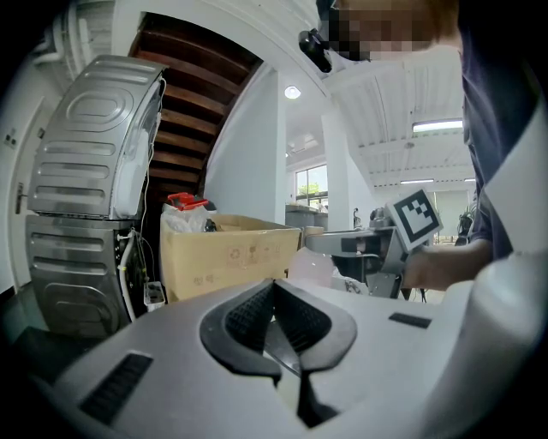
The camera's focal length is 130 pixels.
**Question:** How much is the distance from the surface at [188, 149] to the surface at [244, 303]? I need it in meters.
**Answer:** I'd say 2.004 meters.

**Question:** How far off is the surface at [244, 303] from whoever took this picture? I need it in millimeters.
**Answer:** Maybe 71 millimeters.

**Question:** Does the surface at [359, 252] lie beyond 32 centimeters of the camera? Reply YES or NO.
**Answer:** NO.

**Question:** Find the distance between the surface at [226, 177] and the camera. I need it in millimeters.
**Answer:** It's roughly 1477 millimeters from the lens.

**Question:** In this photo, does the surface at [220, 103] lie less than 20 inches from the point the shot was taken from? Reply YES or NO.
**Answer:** NO.

